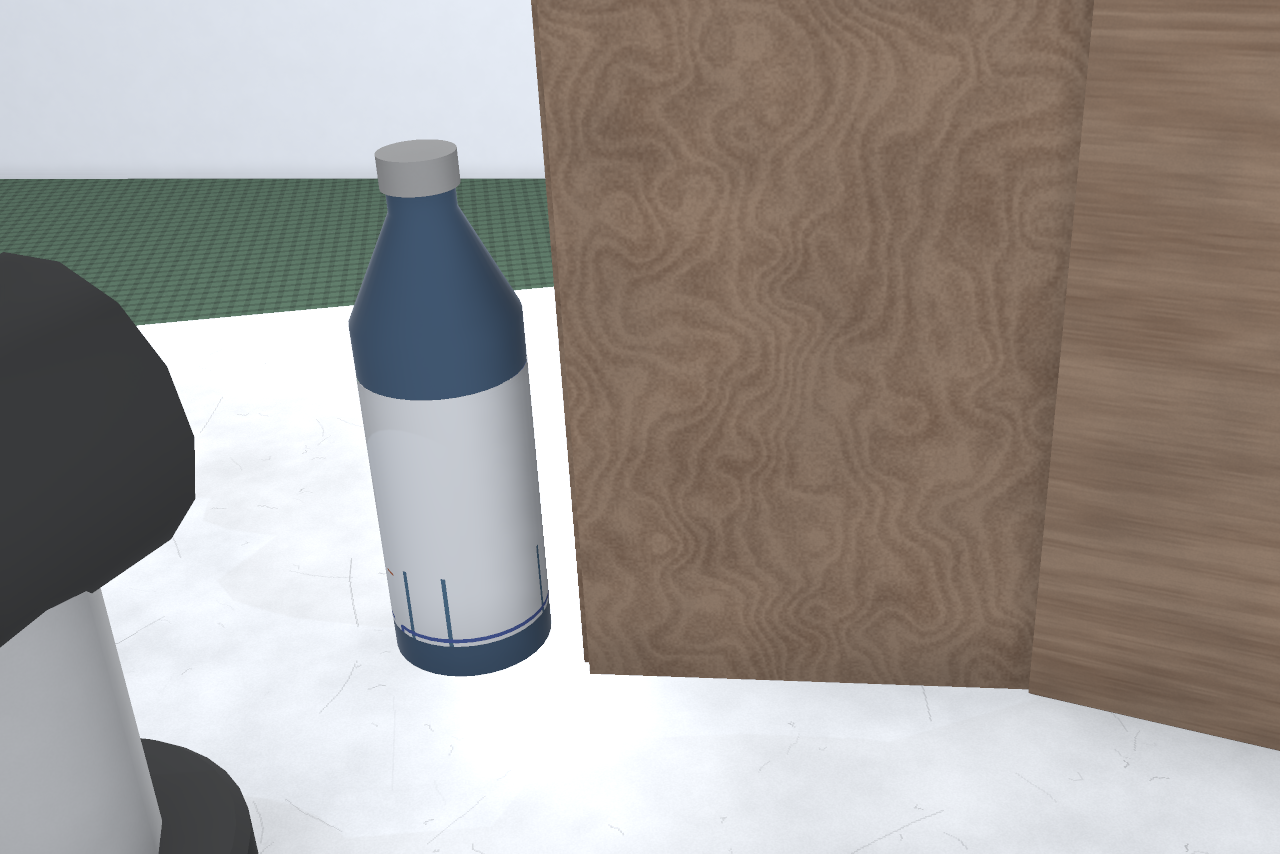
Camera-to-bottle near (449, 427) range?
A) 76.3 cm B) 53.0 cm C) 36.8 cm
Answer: B
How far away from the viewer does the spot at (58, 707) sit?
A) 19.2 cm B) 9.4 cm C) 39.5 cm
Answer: C
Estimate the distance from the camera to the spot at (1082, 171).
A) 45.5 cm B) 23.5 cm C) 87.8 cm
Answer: A
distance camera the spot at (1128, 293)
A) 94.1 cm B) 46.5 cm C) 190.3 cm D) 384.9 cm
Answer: B
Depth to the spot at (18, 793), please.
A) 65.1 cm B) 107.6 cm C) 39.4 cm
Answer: C
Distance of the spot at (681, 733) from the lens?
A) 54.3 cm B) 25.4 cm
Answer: A
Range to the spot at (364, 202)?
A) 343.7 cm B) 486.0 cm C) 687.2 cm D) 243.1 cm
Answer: A
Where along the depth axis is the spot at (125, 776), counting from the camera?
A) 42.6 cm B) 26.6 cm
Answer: A
